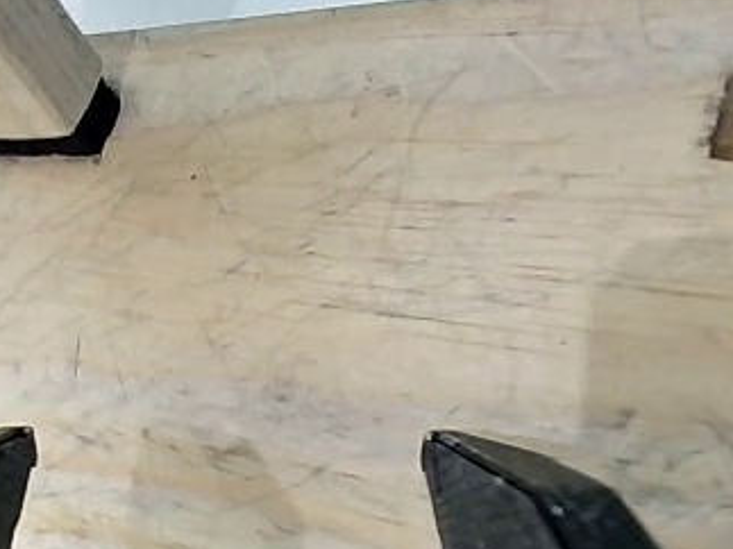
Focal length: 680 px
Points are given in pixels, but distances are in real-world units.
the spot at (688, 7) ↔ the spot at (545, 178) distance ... 3.9cm.
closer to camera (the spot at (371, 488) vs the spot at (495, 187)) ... The spot at (371, 488).
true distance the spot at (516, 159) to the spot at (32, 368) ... 10.6cm.
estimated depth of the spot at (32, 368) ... 14.1cm.
